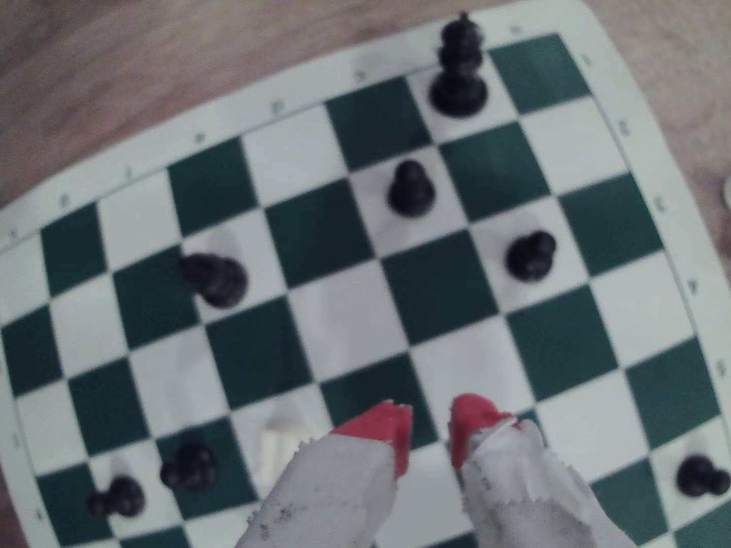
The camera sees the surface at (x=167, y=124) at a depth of 0.268 m.
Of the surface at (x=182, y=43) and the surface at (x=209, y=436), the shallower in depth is the surface at (x=209, y=436).
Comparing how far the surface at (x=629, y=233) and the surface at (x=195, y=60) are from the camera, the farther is the surface at (x=195, y=60).
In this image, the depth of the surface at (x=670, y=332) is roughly 0.224 m.
